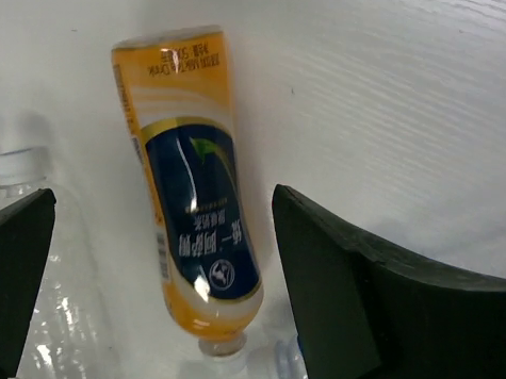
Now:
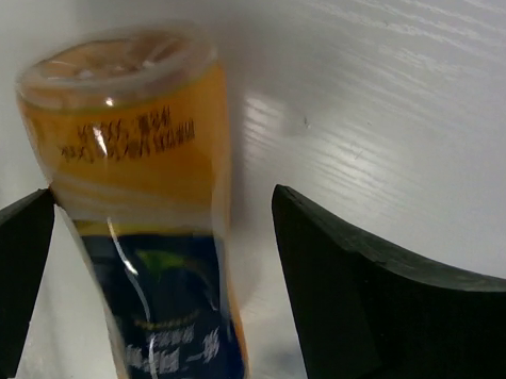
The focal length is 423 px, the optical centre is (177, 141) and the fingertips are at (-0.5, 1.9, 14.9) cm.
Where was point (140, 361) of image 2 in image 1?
[189, 247]
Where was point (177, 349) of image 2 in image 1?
[215, 231]
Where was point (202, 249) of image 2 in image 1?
[227, 146]
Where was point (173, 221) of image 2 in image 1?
[210, 116]
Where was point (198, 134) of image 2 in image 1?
[221, 64]
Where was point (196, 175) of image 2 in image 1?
[221, 87]
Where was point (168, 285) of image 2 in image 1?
[209, 169]
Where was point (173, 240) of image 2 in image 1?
[210, 130]
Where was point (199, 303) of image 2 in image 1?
[228, 190]
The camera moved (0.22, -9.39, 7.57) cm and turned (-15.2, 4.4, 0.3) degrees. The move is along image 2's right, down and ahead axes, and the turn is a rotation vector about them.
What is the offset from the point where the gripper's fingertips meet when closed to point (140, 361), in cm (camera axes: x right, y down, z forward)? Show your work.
Same point in image 1: (189, 247)
Lens distortion: small
Corrected for the turn = (189, 247) rotated by (15.2, -4.4, -0.3) degrees = (157, 133)
Shift in y = 133 − 361 = -228 px
Pixels from centre = 133 − 141 = -8 px
Depth = (focal length × move down − pixels from centre × move ahead) / shift = (423 × (-9.39) − (-8) × 7.57) / (-228) = (-3971.97 − (-60.56)) / (-228) = -3911.41 / (-228) = 17.2 cm
Right of the camera = (x − centre x) × depth / focal length = (140 − 177) × 17.2 / 423 = -1.5 cm
Down from the camera = (y − centre y) × depth / focal length = (361 − 141) × 17.2 / 423 = 8.9 cm
Offset = (right, down, depth) − fingertips = (-1.5, 8.9, 17.2) − (-0.5, 1.9, 14.9) = (-1.0, 7.0, 2.3) cm
Between the fingers? no
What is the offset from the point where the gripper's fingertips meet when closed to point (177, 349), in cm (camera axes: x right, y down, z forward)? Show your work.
Same point in image 1: (215, 231)
Lens distortion: small
Corrected for the turn = (215, 231) rotated by (15.2, -4.4, -0.3) degrees = (182, 117)
Shift in y = 117 − 349 = -232 px
Pixels from centre = 117 − 141 = -24 px
Depth = (focal length × move down − pixels from centre × move ahead) / shift = (423 × (-9.39) − (-24) × 7.57) / (-232) = (-3971.97 − (-181.68)) / (-232) = -3790.29 / (-232) = 16.3 cm
Right of the camera = (x − centre x) × depth / focal length = (177 − 177) × 16.3 / 423 = 0.0 cm
Down from the camera = (y − centre y) × depth / focal length = (349 − 141) × 16.3 / 423 = 8.0 cm
Offset = (right, down, depth) − fingertips = (0.0, 8.0, 16.3) − (-0.5, 1.9, 14.9) = (0.5, 6.1, 1.4) cm
Between the fingers? no
